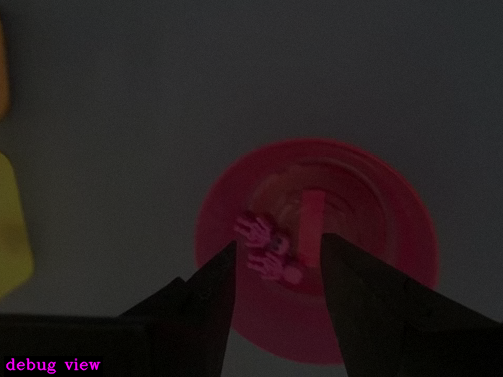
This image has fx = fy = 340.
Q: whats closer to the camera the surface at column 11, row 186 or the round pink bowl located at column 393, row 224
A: The round pink bowl located at column 393, row 224.
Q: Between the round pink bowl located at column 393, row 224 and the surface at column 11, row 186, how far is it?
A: About 27.6 cm.
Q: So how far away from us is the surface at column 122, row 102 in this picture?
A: About 22.6 cm.
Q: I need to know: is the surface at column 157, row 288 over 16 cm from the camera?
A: Yes.
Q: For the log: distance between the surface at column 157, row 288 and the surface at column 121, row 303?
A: About 3.8 cm.
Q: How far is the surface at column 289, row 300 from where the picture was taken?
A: About 21.4 cm.
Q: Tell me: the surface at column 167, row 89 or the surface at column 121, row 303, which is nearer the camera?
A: The surface at column 167, row 89.
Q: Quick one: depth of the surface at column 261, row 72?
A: About 20.0 cm.
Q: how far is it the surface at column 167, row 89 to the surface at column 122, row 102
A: About 3.4 cm.
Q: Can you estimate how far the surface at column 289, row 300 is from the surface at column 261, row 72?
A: About 14.1 cm.
